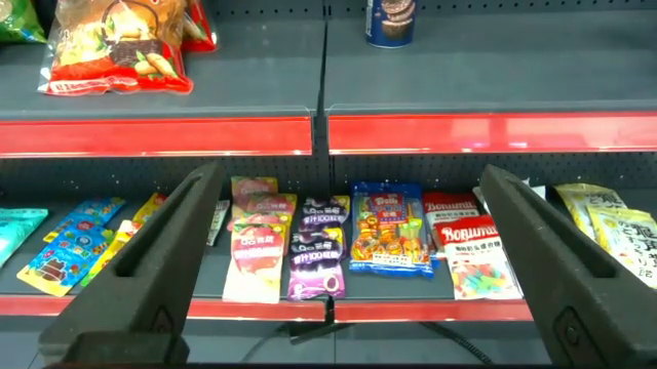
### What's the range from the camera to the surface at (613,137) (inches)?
13.1

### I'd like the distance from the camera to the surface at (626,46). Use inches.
16.6

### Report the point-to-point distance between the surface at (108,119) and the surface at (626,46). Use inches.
24.8

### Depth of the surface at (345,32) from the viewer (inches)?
19.6

